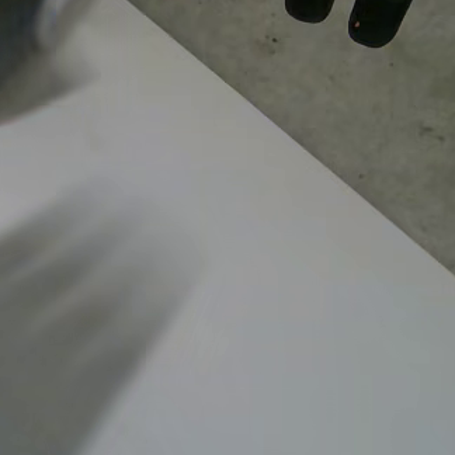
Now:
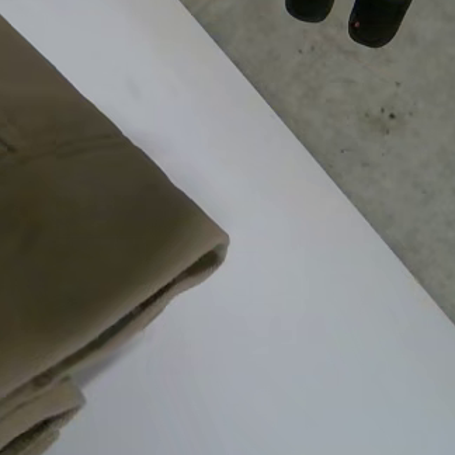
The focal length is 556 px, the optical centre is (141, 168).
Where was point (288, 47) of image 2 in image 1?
[191, 1]
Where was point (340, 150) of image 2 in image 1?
[243, 72]
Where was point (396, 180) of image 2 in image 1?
[286, 86]
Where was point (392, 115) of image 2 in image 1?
[274, 39]
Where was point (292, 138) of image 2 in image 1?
[206, 70]
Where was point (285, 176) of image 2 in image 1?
[202, 99]
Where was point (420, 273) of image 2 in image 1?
[314, 149]
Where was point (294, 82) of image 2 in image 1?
[200, 27]
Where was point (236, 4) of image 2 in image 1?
out of view
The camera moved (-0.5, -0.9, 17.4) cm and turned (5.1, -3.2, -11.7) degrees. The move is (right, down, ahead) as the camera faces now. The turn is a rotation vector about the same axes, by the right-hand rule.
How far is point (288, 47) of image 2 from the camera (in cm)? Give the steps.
In image 1: (191, 1)
Lens distortion: small
With the camera's turn undone = (191, 1) rotated by (-5.1, 3.2, 11.7) degrees = (248, 69)
Shift in x = 248 - 288 = -40 px
Pixels from centre = 248 - 141 = 107 px
Depth = (focal length * move right - pixels from centre * move ahead) / shift = (556 * (-0.5) - 107 * 17.4) / (-40) = (-278 - 1861.8) / (-40) = -2139.8 / (-40) = 53.5 cm
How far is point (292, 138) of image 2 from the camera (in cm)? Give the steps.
In image 1: (206, 70)
Lens distortion: small
With the camera's turn undone = (206, 70) rotated by (-5.1, 3.2, 11.7) degrees = (250, 138)
Shift in x = 250 - 292 = -42 px
Pixels from centre = 250 - 141 = 109 px
Depth = (focal length * move right - pixels from centre * move ahead) / shift = (556 * (-0.5) - 109 * 17.4) / (-42) = (-278 - 1896.6) / (-42) = -2174.6 / (-42) = 51.8 cm
